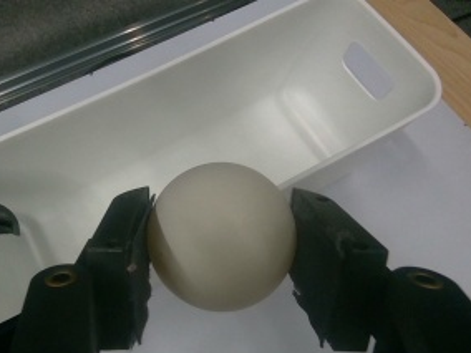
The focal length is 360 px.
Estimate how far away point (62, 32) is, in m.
1.24
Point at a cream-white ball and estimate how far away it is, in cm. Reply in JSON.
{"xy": [221, 229], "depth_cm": 8.9}
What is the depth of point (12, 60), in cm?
120.3
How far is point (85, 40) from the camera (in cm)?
122.4
